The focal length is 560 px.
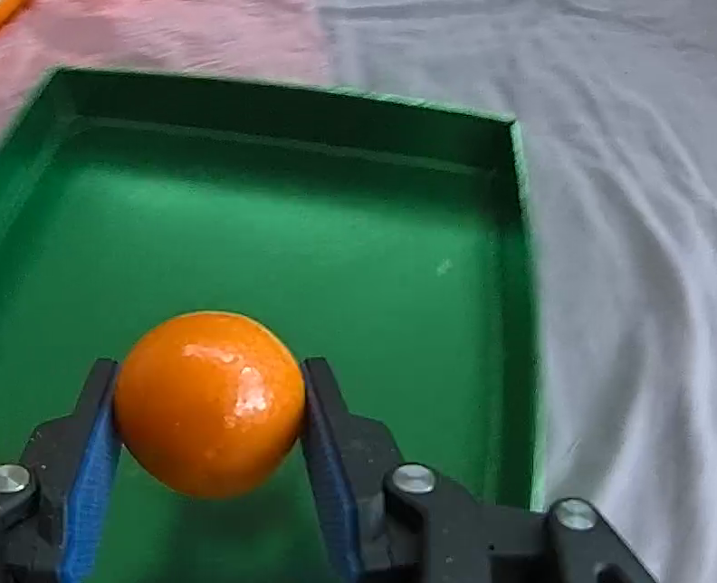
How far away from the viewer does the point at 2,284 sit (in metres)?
0.19

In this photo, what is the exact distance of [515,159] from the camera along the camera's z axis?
0.725ft

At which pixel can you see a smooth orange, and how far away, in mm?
[208, 403], 93 mm

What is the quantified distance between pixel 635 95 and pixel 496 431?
23.2 centimetres

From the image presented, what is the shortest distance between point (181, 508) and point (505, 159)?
0.19 meters

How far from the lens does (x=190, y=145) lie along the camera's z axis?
0.801ft

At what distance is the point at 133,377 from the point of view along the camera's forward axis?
96mm

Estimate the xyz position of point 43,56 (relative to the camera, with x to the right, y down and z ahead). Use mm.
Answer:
(-180, -138, 268)

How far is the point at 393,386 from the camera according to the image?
197mm

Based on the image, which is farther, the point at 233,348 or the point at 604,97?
the point at 604,97

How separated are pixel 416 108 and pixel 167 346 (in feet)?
0.56

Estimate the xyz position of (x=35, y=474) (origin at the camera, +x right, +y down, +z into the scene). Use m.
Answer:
(-0.046, 0.029, 0.070)

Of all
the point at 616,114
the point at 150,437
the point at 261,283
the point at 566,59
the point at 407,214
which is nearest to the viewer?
the point at 150,437

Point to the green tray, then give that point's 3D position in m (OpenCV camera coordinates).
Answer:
[272, 246], at (-0.035, -0.018, 0.221)

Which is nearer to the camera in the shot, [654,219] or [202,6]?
[654,219]

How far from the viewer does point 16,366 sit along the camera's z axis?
17.9cm

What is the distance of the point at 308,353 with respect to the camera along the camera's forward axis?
7.87 inches

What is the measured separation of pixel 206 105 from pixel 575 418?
0.672 ft

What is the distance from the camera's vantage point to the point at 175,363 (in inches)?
3.73
